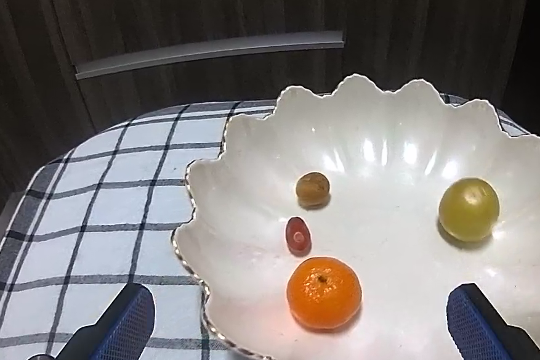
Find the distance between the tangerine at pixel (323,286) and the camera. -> The camera is separated from the tangerine at pixel (323,286) by 218 mm.
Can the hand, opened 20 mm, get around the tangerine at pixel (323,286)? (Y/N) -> N.
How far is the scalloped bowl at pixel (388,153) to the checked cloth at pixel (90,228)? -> A string stretched from the scalloped bowl at pixel (388,153) to the checked cloth at pixel (90,228) would measure 280 mm.
